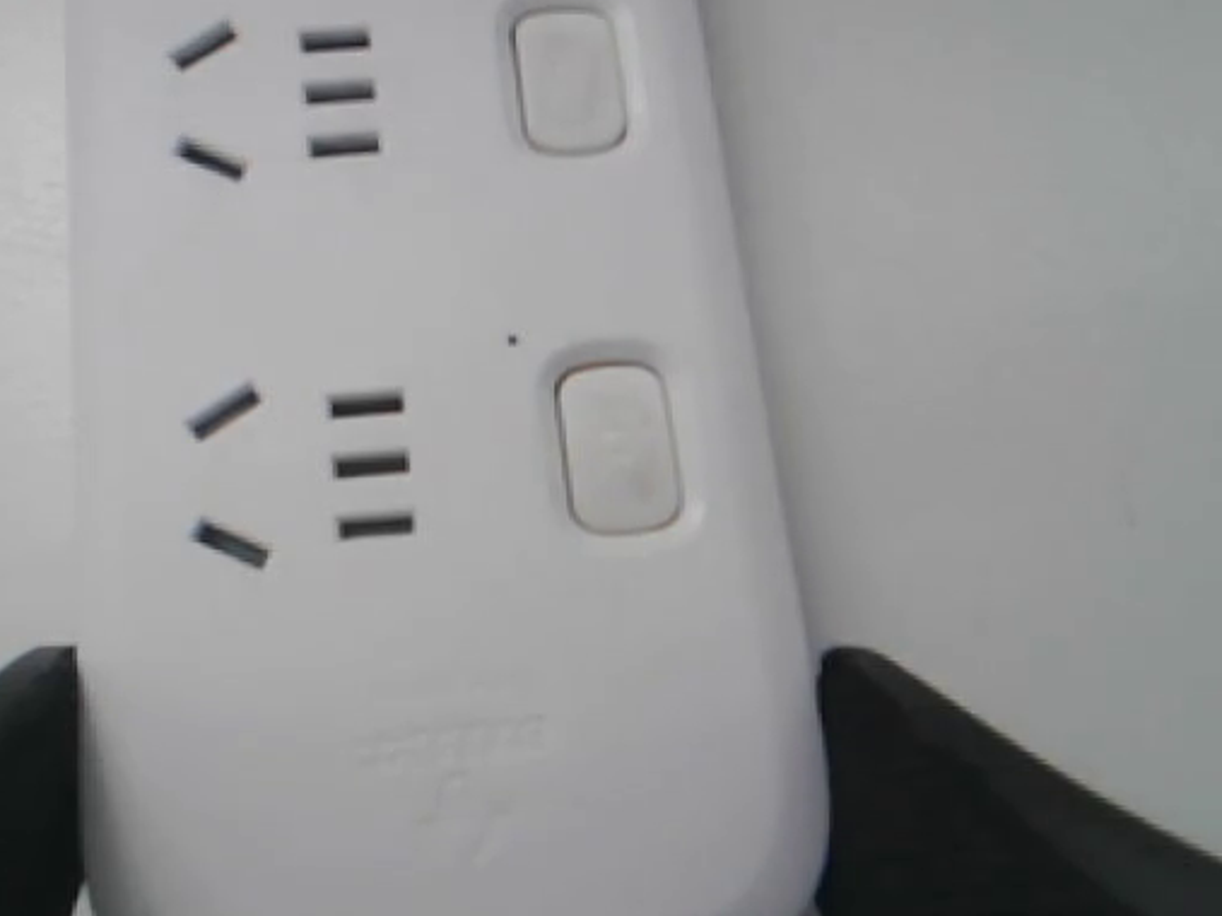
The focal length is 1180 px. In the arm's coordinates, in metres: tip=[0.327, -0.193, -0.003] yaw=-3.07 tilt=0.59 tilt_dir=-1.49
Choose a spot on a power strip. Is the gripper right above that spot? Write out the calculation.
Power strip: at (439, 548)
Spot straight below the gripper: (462, 783)
Gap right in the image: about -0.002 m
Gap up in the image: about 0.022 m
Image right, in the arm's axes = (cos(yaw), sin(yaw)) = (cos(-3.07), sin(-3.07)) = (-0.997, -0.072)
Image up, in the arm's axes = (-sin(yaw), cos(yaw)) = (0.072, -0.997)
Move = gap right * image right + gap up * image up = -0.002 * (-0.997, -0.072) + 0.022 * (0.072, -0.997) = (0.004, -0.022) m
Target = tip + move = (0.327, -0.193) + (0.004, -0.022) = (0.331, -0.215) m
Length of the move = sqrt(0.004^2 + (-0.022)^2) = 0.022 m
Lined up (within 0.02 m)? 0.022 >= 0.02, so no
